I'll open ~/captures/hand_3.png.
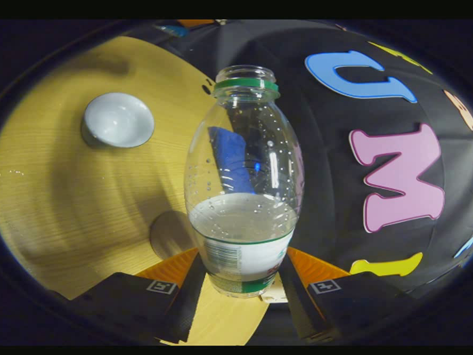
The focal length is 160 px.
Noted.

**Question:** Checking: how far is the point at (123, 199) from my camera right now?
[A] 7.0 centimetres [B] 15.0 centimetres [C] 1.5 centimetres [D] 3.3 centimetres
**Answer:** [B]

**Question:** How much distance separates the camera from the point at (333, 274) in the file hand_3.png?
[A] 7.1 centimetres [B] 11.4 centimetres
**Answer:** [A]

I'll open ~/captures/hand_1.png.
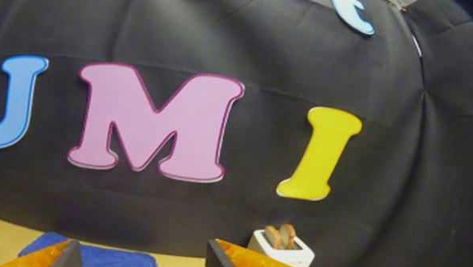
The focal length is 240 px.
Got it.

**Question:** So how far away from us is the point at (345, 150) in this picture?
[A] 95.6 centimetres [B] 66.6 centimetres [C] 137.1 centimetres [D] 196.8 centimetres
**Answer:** [B]

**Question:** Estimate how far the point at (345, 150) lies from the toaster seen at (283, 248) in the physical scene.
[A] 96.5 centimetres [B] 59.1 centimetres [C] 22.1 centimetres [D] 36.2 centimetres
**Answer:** [D]

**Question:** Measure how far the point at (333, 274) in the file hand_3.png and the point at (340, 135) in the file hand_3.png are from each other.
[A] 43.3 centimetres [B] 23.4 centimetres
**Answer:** [A]

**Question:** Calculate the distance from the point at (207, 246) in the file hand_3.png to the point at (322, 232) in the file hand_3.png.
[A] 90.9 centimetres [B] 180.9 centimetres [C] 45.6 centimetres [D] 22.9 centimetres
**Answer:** [C]

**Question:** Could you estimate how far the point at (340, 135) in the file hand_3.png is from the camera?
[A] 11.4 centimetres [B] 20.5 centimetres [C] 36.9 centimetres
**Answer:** [C]

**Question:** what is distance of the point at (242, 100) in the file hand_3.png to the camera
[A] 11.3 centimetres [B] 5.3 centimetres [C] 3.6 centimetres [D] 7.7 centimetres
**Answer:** [D]

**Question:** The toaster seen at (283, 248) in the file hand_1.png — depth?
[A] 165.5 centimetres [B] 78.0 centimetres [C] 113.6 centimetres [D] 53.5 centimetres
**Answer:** [D]

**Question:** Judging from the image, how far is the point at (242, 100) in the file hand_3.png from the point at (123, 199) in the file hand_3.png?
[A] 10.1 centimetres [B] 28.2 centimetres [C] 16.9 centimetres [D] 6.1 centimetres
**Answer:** [C]

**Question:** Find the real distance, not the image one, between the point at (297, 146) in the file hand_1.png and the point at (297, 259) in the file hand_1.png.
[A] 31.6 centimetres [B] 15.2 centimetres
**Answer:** [A]

